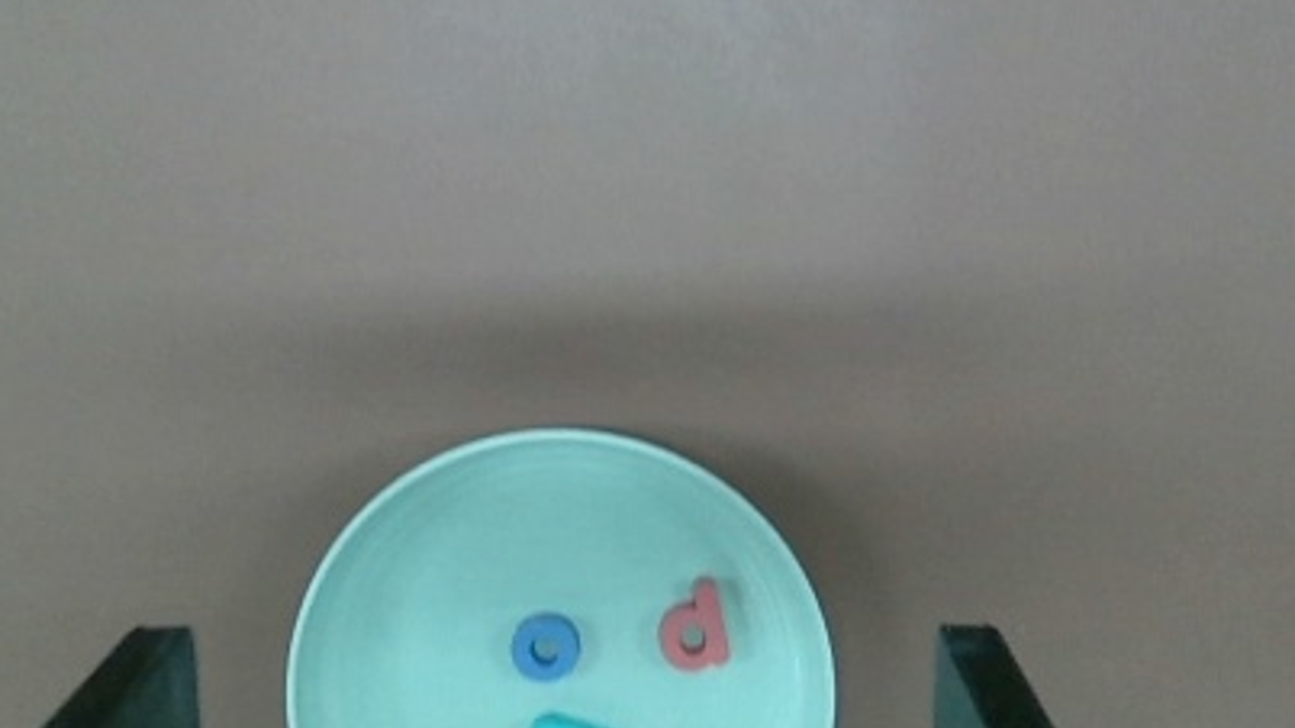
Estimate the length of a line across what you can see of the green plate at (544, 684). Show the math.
Physical size: about 19.6 cm
Edges: (288, 684), (832, 684)
Size in pixels = 832 - 288 = 544 px
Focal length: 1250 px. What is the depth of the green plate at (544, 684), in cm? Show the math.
Depth = focal length * physical size / size in pixels = 1250 * 19.6 / 544 = 45.0 cm
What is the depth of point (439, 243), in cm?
46.8
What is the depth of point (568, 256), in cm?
46.8
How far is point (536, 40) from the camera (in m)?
0.465
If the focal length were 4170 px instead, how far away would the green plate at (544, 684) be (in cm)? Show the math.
Depth = focal length * physical size / size in pixels = 4170 * 19.6 / 544 = 150.2 cm
